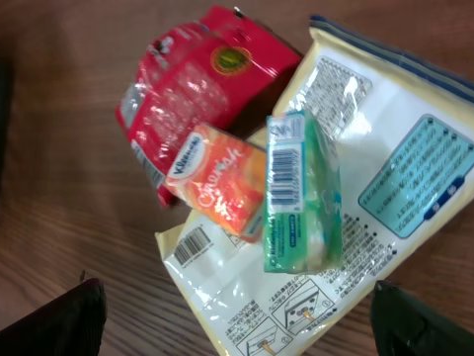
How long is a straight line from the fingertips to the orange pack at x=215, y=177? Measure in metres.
0.110 m
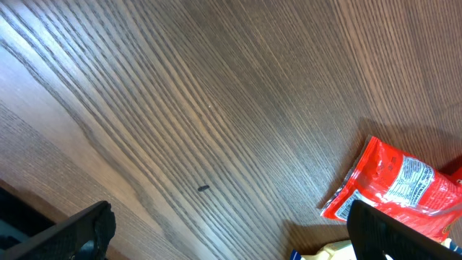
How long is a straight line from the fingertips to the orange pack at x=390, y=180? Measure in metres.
0.219 m
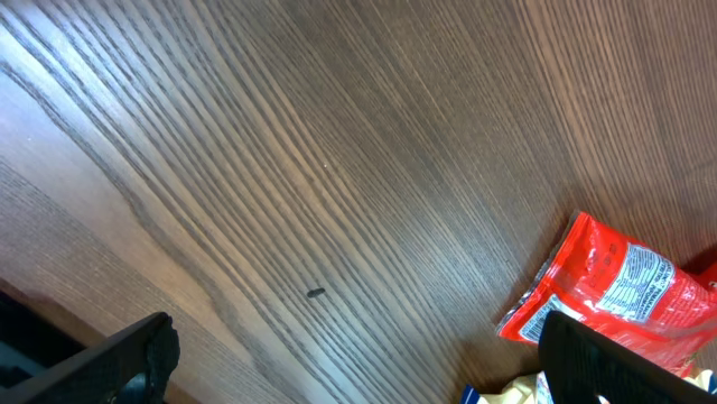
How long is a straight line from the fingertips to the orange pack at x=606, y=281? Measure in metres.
0.218 m
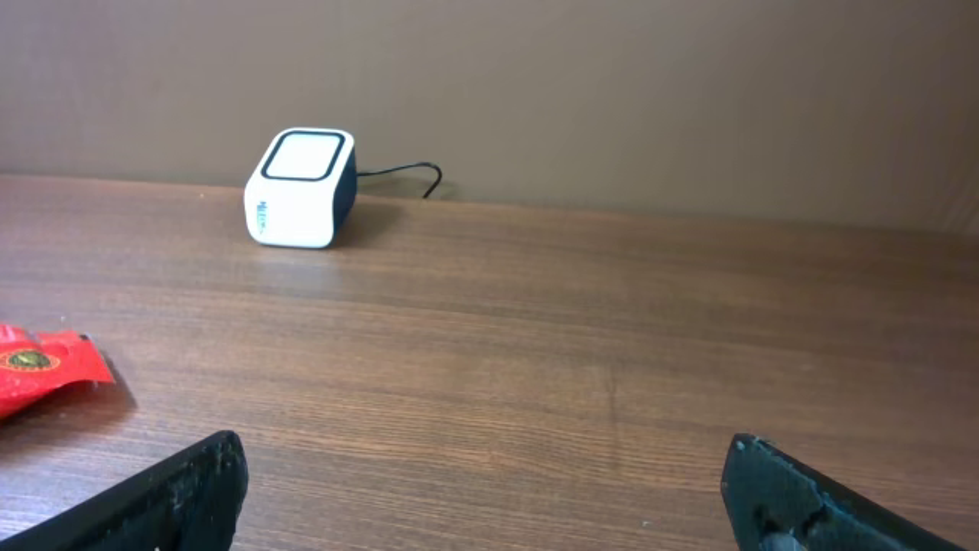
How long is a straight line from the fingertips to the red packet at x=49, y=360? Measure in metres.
0.344 m
